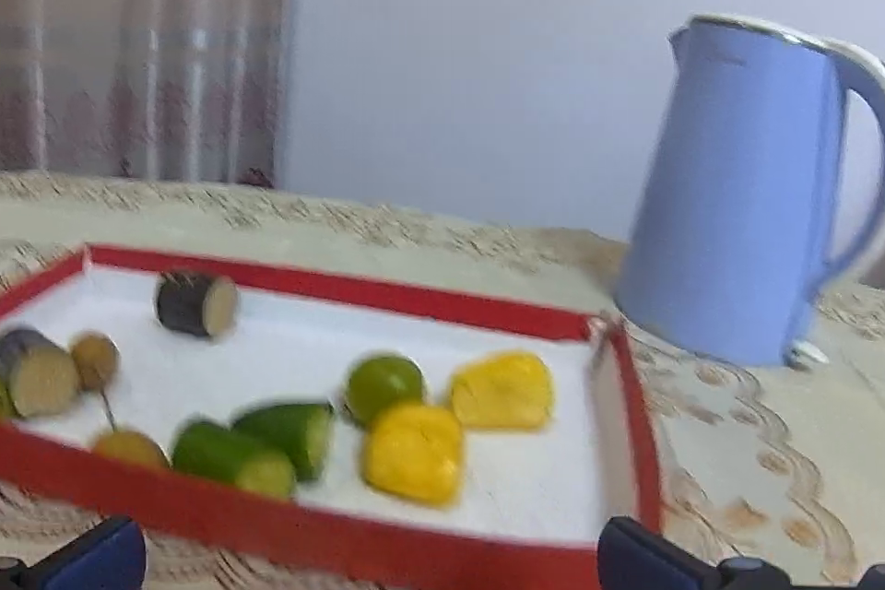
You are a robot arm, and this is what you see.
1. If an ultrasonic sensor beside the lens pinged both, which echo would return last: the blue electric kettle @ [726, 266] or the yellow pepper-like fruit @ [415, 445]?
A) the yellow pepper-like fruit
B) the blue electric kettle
B
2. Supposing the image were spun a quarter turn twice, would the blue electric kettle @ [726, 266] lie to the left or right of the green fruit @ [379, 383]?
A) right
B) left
B
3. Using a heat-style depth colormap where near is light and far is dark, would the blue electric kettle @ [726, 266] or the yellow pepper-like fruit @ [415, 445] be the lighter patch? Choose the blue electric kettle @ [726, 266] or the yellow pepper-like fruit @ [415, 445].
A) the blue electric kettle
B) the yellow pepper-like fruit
B
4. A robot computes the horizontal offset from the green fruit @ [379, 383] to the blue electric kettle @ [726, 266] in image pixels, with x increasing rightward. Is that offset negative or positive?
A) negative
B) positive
B
